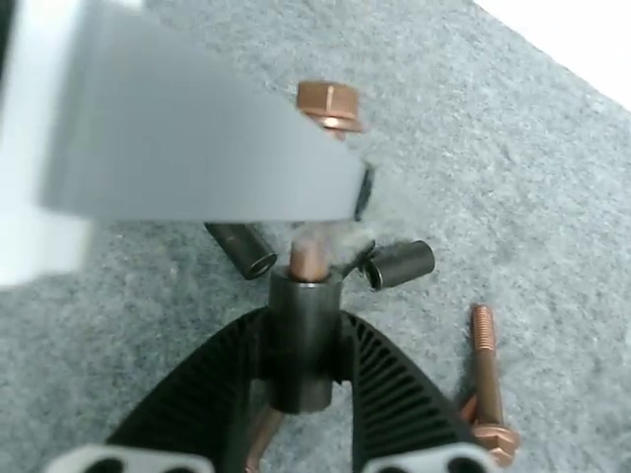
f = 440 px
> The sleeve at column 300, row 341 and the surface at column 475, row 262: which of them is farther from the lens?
the surface at column 475, row 262
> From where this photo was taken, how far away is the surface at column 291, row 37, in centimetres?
30.7 cm
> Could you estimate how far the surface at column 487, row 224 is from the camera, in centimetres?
26.1 cm
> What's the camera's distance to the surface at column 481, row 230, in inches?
10.1 in
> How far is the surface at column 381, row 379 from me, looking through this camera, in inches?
3.8 in
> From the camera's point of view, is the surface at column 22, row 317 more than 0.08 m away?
yes
